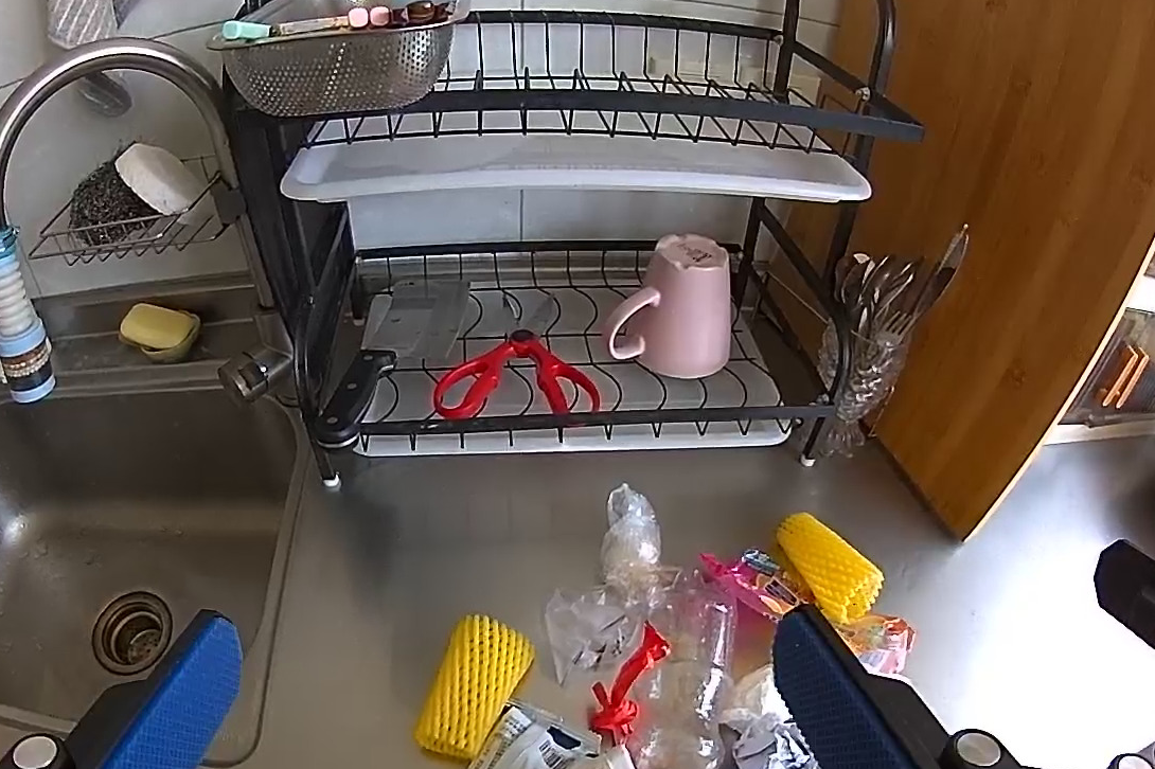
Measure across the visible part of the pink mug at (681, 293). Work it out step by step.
True size ≈ 12.2 cm
Edges: (656, 372), (701, 236)
Size in the image = √((701 - 656)² + (372 - 236)²) = 143 px
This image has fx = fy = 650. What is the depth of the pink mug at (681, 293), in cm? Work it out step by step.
Distance = focal length × true size / size in the image = 650 × 12.2 / 143 = 55.5 cm
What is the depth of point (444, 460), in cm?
53.3
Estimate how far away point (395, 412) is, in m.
0.52
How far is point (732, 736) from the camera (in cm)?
36.7
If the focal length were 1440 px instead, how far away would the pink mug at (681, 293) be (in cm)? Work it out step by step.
Distance = focal length × true size / size in the image = 1440 × 12.2 / 143 = 122.9 cm
